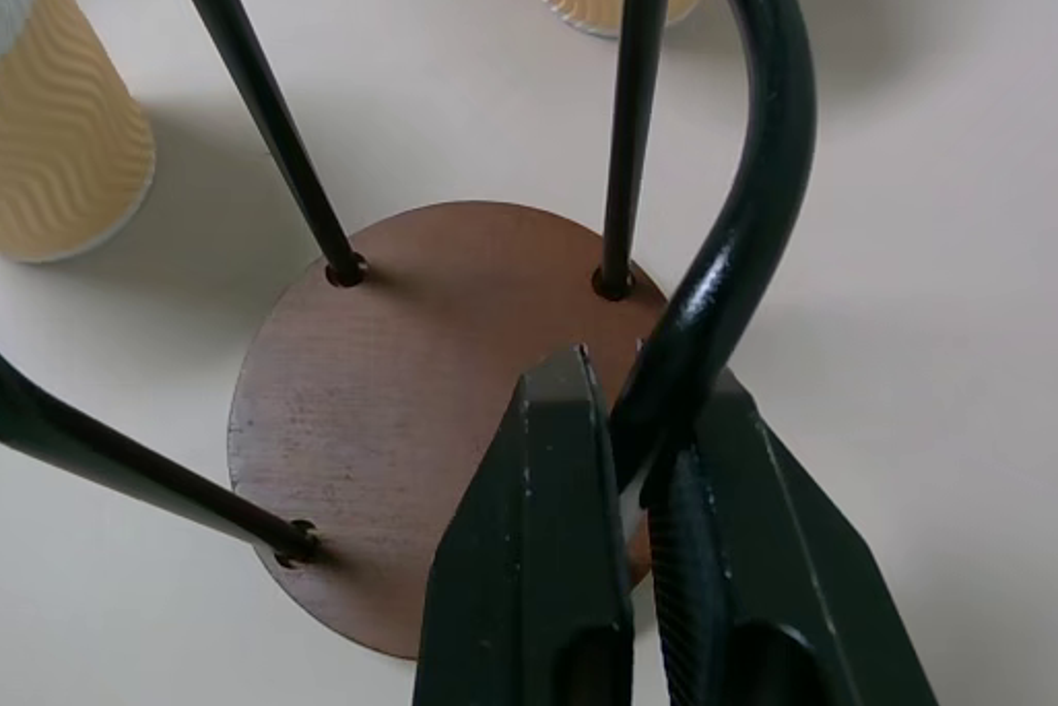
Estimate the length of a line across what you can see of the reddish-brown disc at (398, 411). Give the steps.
True span: about 9.5 cm
Edge pixels: (275, 574), (550, 213)
Span in pixels = sqrt((550 - 275)^2 + (574 - 213)^2) = 454 px
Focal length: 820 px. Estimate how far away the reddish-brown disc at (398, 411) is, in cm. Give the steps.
Distance = focal length * true span / span in pixels = 820 * 9.5 / 454 = 17.2 cm
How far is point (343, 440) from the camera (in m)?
0.166
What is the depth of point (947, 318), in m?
0.193
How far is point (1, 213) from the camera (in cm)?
18.4
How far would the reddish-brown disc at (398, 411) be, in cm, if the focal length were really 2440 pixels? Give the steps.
Distance = focal length * true span / span in pixels = 2440 * 9.5 / 454 = 51.1 cm
